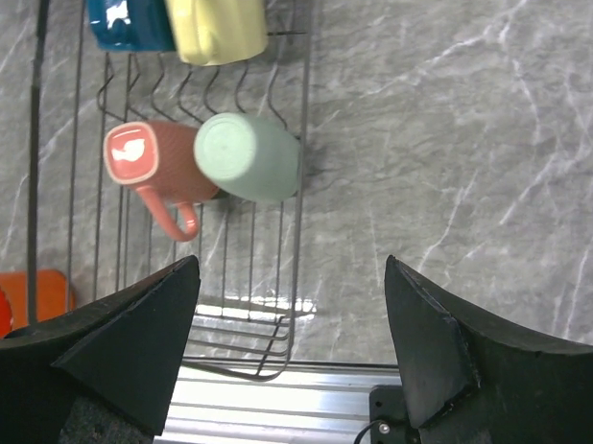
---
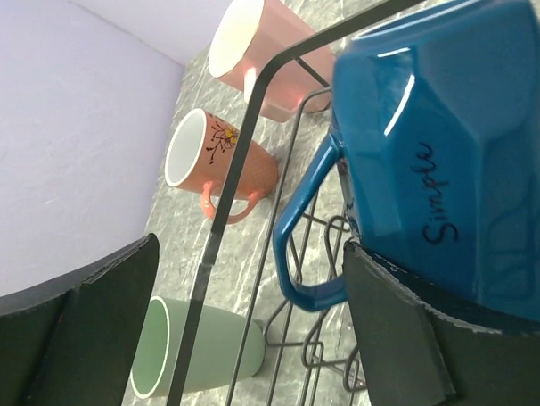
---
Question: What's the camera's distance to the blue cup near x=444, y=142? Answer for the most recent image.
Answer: around 102 mm

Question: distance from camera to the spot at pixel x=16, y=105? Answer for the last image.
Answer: around 579 mm

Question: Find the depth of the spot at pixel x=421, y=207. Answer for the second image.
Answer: around 112 mm

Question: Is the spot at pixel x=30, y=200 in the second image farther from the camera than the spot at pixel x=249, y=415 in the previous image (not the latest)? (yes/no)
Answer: yes

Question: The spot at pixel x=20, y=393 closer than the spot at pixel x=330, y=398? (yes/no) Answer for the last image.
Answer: yes

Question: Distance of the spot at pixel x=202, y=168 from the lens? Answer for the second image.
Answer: around 321 mm

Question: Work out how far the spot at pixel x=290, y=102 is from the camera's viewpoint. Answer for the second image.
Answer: around 331 mm

